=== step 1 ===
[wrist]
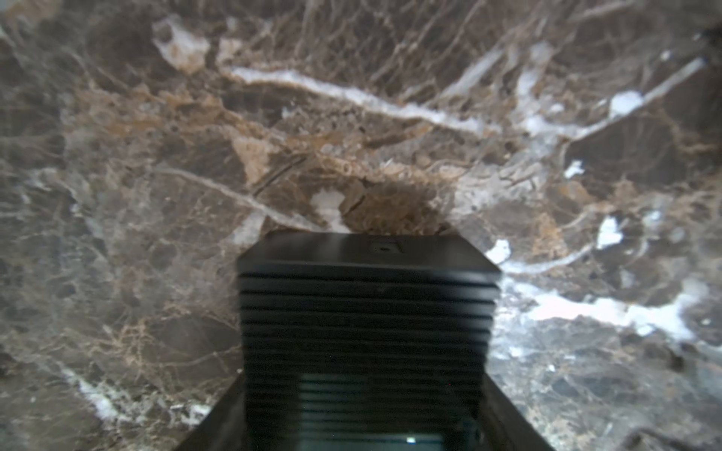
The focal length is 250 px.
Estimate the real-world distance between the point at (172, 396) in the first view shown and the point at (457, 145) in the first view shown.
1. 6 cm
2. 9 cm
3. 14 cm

3. 14 cm

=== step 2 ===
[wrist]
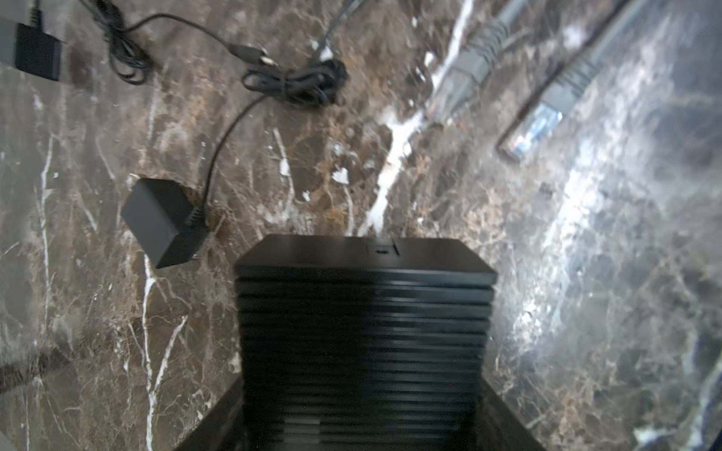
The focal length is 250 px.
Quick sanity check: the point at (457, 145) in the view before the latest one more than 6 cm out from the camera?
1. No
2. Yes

2. Yes

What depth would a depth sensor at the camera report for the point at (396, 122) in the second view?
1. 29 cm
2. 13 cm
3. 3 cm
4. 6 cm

2. 13 cm

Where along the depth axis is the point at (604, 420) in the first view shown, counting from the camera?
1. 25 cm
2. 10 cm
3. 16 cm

2. 10 cm

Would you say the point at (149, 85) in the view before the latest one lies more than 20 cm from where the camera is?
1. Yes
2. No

2. No

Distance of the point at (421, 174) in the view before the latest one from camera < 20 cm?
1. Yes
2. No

1. Yes

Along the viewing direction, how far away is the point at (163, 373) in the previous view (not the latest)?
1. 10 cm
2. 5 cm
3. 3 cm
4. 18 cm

1. 10 cm

